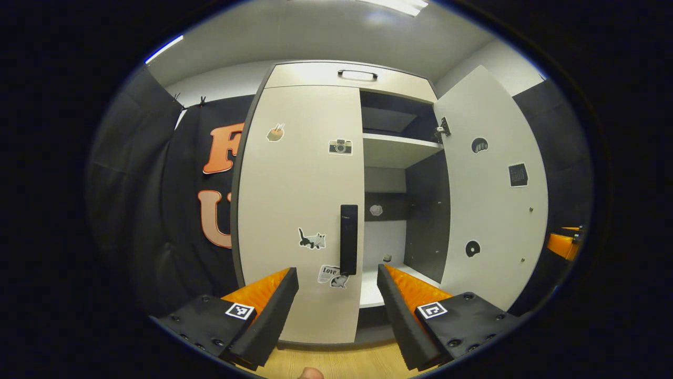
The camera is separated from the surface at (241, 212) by 27.8 cm.
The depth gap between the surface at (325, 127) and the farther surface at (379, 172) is 27.7 cm.
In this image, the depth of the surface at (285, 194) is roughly 28.9 cm.
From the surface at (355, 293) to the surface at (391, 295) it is 23.4 cm.
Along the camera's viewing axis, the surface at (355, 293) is 27.4 cm out.
